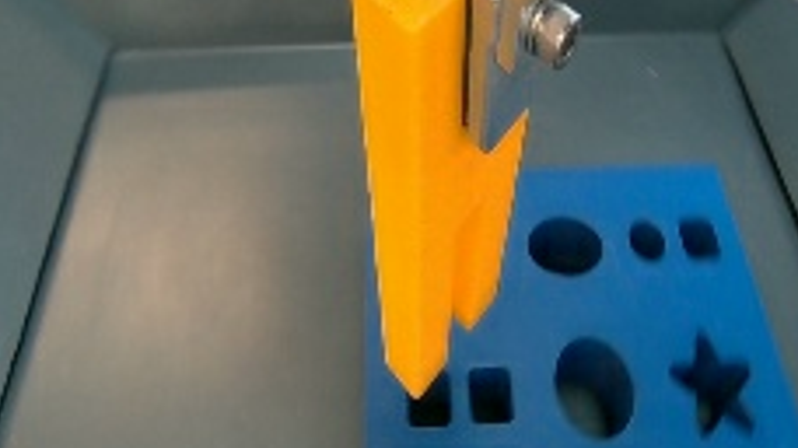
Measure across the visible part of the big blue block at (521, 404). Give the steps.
Physical size ≈ 22.6 cm
Edges: (369, 404), (792, 404)
Size in pixels = 792 − 369 = 423 px
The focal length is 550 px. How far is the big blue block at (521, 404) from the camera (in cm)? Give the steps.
Distance = focal length × physical size / size in pixels = 550 × 22.6 / 423 = 29.4 cm
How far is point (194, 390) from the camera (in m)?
0.337
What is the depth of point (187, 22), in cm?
45.7
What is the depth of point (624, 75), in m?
0.465
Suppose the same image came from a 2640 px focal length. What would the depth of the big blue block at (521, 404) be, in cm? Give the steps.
Distance = focal length × physical size / size in pixels = 2640 × 22.6 / 423 = 141.0 cm
